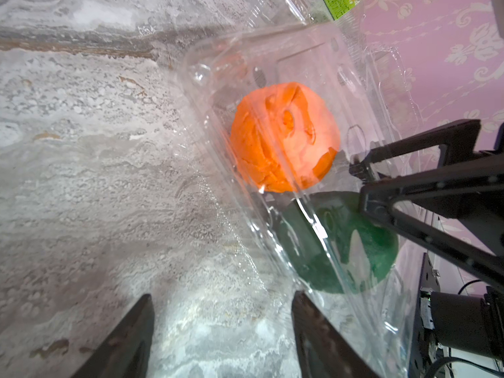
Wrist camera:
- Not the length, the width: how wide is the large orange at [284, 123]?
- approximately 6.9 centimeters
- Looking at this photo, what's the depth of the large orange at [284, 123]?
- approximately 12.6 centimeters
